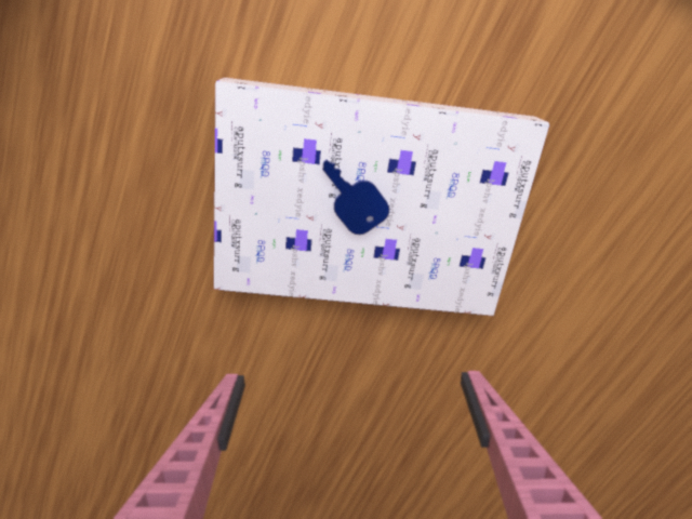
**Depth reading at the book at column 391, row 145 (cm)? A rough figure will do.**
27cm

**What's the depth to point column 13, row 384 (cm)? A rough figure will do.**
36cm

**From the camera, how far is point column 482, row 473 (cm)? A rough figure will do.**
41cm

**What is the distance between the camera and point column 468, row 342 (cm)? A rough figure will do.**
35cm

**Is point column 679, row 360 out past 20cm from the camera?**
yes

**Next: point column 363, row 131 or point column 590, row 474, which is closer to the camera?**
point column 363, row 131

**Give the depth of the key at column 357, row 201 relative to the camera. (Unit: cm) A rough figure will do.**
28cm

